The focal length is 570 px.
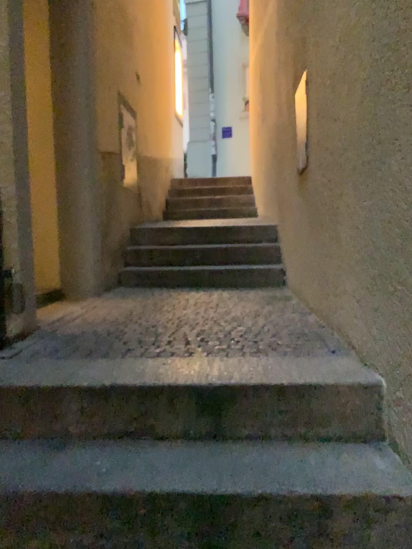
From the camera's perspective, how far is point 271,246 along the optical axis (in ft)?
16.2

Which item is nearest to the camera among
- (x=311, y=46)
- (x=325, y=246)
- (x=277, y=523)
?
(x=277, y=523)

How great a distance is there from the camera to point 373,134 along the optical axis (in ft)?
5.71

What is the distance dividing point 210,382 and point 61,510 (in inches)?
21.8

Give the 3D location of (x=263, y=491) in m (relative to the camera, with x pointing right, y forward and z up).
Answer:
(0.14, 1.40, -0.53)

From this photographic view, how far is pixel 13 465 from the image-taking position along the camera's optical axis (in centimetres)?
154

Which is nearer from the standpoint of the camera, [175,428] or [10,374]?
[175,428]

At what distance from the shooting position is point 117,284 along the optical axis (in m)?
4.56

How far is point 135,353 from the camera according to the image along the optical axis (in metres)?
2.15

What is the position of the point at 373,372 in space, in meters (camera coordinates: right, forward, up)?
(0.51, 1.76, -0.30)

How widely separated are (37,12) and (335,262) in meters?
2.92

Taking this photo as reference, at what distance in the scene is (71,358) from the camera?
6.79 feet

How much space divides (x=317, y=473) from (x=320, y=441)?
0.15 metres

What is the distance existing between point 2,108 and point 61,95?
185 centimetres

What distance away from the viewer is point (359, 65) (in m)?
1.88

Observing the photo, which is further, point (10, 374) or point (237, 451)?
point (10, 374)

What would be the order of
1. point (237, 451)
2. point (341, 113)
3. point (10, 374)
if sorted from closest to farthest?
point (237, 451), point (10, 374), point (341, 113)

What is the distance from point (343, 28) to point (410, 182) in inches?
37.8

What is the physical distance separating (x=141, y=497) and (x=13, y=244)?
1.32m

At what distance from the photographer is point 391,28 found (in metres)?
1.54

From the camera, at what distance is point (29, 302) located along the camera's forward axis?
240 centimetres

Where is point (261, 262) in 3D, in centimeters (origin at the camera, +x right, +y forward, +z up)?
(47, 483, 10)

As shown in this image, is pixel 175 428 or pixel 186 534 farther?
pixel 175 428
